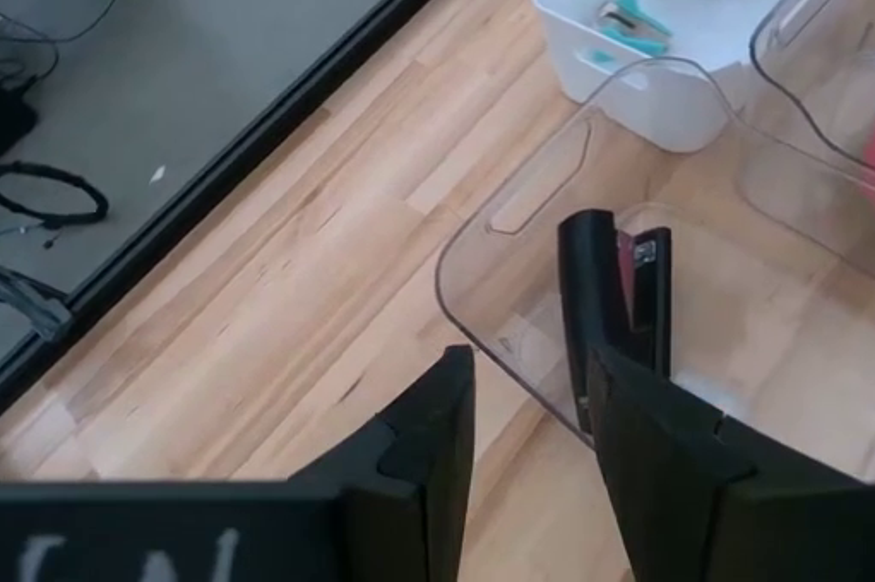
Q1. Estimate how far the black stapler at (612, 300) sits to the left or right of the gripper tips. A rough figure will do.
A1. Right: 0.05 metres.

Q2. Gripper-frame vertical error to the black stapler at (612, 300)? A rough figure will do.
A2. Down: 0.05 metres.

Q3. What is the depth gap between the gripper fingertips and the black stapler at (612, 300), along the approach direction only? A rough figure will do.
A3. 0.17 metres.

